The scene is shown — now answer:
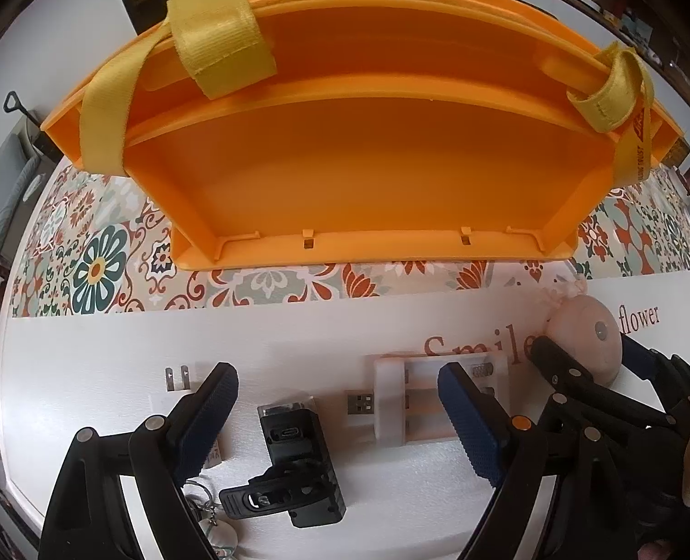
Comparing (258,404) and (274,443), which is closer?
(274,443)

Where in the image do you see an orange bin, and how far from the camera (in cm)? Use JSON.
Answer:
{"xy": [355, 163], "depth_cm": 11.1}

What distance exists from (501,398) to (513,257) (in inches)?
3.42

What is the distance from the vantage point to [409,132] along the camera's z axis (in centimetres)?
9.3

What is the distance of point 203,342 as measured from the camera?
0.521 ft

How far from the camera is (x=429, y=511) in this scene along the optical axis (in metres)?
0.113

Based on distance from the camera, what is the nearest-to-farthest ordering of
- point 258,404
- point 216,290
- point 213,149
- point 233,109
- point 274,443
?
point 233,109
point 213,149
point 274,443
point 258,404
point 216,290

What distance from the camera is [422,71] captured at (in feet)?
0.213

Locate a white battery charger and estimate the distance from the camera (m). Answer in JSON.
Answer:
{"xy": [414, 400], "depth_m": 0.136}

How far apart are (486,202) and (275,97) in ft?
0.383

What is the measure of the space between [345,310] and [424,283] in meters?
0.050

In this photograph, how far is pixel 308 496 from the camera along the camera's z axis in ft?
0.293

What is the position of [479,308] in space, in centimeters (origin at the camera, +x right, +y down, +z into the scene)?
(8.3, 1.7, 15.9)

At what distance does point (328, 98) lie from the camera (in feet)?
0.223

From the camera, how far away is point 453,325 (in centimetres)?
15.6

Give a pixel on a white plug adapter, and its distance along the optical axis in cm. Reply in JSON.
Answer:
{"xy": [168, 401], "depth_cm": 12.3}

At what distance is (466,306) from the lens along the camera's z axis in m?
0.160

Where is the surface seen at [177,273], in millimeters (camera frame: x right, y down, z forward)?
(-122, -6, 180)

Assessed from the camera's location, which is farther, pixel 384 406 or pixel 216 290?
pixel 216 290

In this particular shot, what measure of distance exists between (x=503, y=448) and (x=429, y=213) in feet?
0.396
